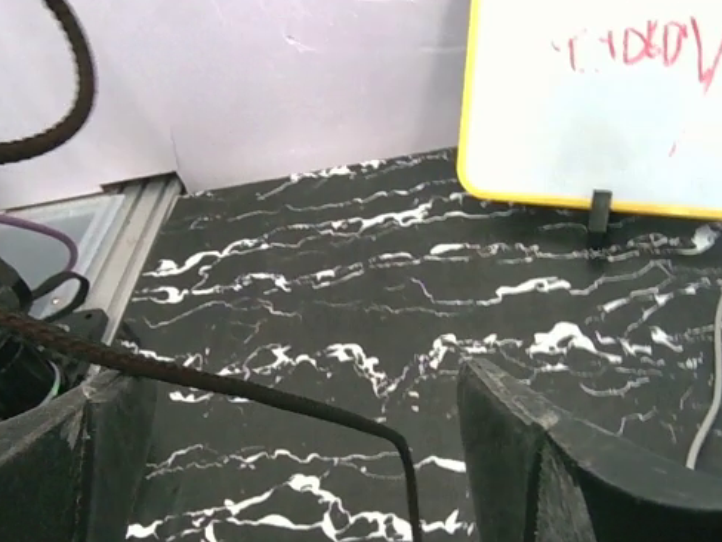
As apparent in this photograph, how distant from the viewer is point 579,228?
20.10 inches

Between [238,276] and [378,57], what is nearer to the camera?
[238,276]

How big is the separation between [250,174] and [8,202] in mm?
312

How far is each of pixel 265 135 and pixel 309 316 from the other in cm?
24.9

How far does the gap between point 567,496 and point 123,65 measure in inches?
25.67

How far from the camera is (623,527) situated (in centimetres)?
6.6

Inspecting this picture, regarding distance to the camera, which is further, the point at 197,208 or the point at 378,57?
the point at 197,208

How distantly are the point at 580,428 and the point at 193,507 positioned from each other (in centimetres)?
35.6

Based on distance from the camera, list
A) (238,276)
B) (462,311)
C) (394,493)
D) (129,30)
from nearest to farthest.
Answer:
(394,493) < (462,311) < (238,276) < (129,30)

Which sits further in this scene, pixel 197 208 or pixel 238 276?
pixel 197 208

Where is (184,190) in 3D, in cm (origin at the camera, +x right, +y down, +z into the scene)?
(-20.2, -9.1, 72.7)

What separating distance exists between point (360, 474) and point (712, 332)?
0.241 metres

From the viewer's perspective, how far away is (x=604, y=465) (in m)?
0.080

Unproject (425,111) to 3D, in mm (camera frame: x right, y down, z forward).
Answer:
(62, -156, 641)

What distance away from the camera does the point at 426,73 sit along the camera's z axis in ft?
2.020

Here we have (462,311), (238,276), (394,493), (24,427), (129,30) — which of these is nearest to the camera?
(24,427)

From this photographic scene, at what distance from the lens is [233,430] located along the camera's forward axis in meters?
0.438

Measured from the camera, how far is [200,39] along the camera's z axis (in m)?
0.608

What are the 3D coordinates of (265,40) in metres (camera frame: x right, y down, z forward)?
(-0.090, -0.215, 0.606)

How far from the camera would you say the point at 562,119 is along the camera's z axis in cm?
49.4

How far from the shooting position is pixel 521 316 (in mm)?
458

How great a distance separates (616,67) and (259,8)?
1.023 feet

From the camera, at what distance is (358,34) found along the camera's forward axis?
23.47 inches
